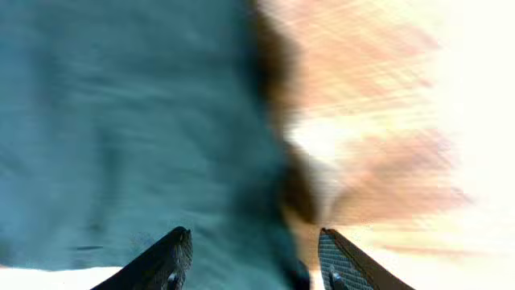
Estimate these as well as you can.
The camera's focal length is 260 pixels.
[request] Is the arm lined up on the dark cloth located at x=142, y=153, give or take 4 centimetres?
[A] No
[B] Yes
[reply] [A] No
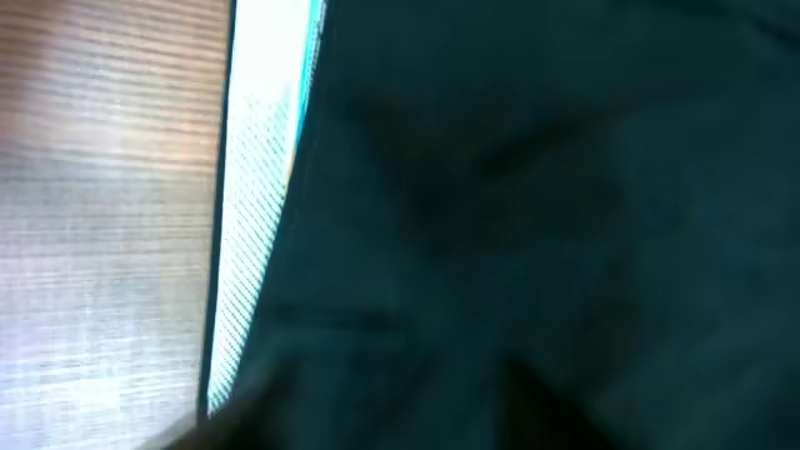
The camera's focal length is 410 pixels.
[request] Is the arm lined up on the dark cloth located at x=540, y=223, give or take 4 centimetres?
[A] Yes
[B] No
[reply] [B] No
